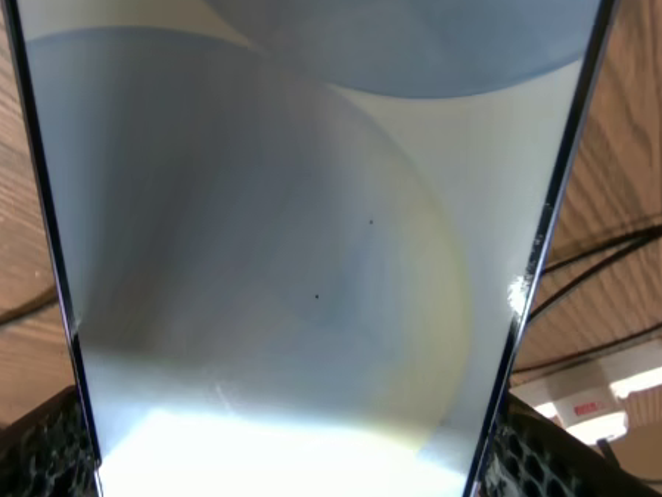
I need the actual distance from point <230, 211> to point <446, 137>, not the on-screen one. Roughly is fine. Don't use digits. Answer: Three centimetres.
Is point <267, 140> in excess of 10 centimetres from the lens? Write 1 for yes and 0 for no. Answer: 0
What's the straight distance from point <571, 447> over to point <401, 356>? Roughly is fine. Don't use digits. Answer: Three centimetres.
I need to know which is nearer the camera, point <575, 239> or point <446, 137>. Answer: Point <446, 137>.
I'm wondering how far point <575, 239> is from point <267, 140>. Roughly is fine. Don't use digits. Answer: Twenty-five centimetres.
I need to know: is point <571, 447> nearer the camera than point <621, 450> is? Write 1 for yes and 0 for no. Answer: 1
